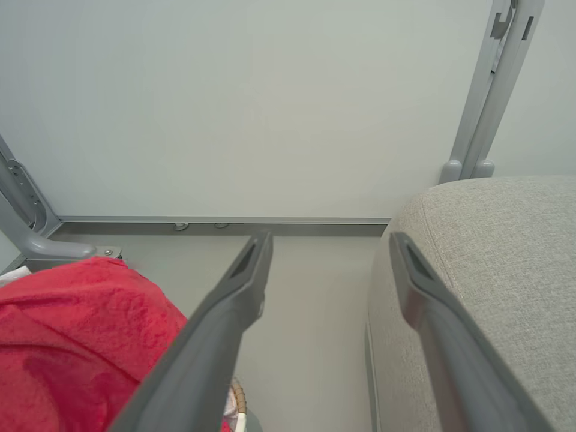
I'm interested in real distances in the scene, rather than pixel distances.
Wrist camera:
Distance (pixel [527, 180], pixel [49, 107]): 82 cm.
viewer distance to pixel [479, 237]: 26 cm.
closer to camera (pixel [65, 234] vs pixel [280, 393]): Pixel [280, 393].
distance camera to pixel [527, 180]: 32 cm.
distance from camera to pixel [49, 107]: 61 cm.
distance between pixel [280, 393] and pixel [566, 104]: 74 cm.
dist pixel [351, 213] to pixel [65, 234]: 77 cm.
